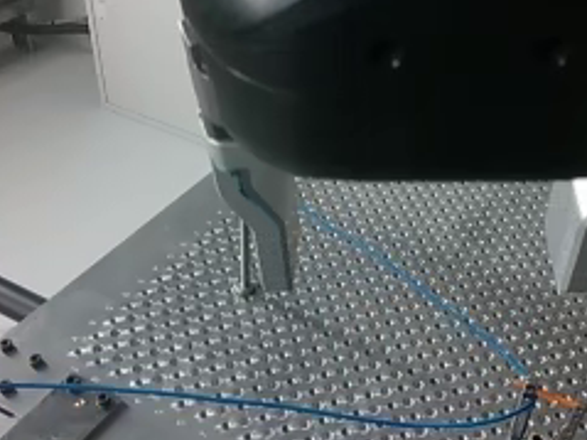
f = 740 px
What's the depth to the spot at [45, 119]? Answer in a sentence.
As far as I can tell, the spot at [45, 119] is 2.15m from the camera.

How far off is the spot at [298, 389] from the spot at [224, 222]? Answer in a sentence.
A straight line from the spot at [224, 222] to the spot at [298, 389] would be 0.22m long.

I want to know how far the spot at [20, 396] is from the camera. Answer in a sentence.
The spot at [20, 396] sits 0.58m from the camera.

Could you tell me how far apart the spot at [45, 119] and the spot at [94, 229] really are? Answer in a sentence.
The Euclidean distance from the spot at [45, 119] to the spot at [94, 229] measures 0.51m.

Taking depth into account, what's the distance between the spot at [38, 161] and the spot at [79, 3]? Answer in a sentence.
Measured point to point, the spot at [38, 161] and the spot at [79, 3] are 0.60m apart.

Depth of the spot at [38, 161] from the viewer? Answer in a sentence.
As far as I can tell, the spot at [38, 161] is 2.00m from the camera.

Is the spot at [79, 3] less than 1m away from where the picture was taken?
no

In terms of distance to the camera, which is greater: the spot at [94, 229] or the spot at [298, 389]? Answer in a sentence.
Checking the spot at [94, 229] against the spot at [298, 389], the farther from the camera turns out to be the spot at [94, 229].

